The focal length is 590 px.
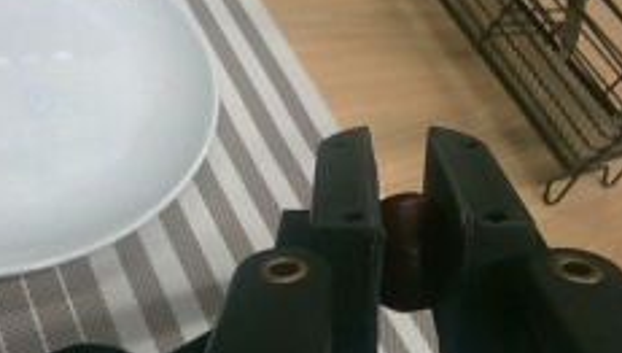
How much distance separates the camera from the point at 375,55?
38.2 centimetres

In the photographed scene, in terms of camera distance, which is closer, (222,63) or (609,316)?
(609,316)

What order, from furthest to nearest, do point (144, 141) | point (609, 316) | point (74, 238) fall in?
point (144, 141) > point (74, 238) > point (609, 316)

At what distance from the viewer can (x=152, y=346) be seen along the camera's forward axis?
0.766ft

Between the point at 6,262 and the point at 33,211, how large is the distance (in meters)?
0.032

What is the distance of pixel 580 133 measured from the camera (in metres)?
0.405

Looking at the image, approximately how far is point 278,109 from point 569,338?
0.276 meters

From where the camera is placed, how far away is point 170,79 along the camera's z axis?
0.301 meters

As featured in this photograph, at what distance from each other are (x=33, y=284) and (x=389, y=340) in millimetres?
152

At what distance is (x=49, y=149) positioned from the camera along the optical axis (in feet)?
0.864

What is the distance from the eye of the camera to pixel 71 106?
0.279 m

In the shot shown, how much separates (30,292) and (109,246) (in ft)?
0.111

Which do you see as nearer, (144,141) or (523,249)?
(523,249)

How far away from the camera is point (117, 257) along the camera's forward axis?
0.249 meters

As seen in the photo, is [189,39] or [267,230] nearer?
[267,230]

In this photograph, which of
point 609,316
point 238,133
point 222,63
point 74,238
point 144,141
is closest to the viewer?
point 609,316

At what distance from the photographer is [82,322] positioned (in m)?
0.230

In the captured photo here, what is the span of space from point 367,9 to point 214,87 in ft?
0.532

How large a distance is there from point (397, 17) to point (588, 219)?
190 millimetres

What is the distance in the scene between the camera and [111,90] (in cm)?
29.1

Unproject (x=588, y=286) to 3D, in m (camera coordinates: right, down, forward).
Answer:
(0.032, 0.013, 0.066)

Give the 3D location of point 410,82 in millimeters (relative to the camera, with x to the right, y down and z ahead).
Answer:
(66, -62, 380)

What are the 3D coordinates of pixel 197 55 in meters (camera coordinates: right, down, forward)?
(-0.058, -0.063, 0.304)
